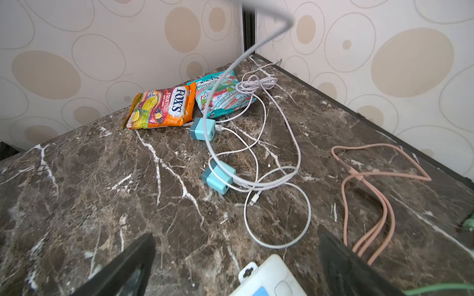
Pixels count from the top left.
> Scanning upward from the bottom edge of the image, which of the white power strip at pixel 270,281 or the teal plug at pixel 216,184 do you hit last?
the teal plug
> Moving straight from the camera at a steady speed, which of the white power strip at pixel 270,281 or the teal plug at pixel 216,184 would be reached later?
the teal plug
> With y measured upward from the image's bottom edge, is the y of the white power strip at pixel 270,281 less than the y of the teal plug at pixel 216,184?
yes
